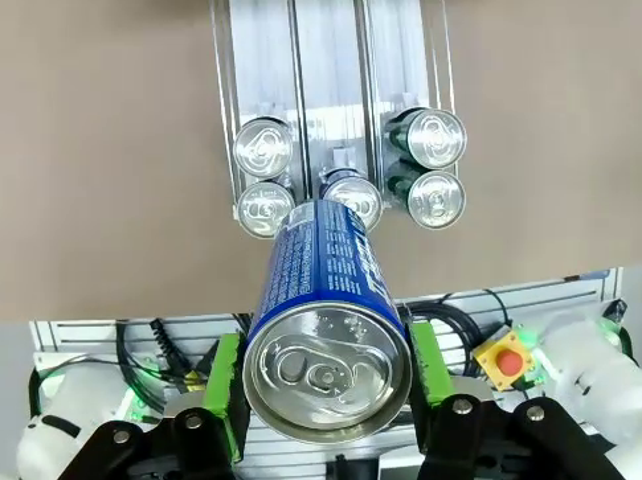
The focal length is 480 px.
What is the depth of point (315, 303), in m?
0.127
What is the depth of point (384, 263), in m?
0.558
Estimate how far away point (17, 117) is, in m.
0.534
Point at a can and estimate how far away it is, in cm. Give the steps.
Position in the image: (430, 195)
Edge pixels: (416, 224), (430, 171)
Size in pixels = √((430 - 416)² + (224 - 171)²) = 55 px
Real size ≈ 4.6 cm
Depth = focal length · real size / size in pixels = 480 · 4.6 / 55 = 40.1 cm
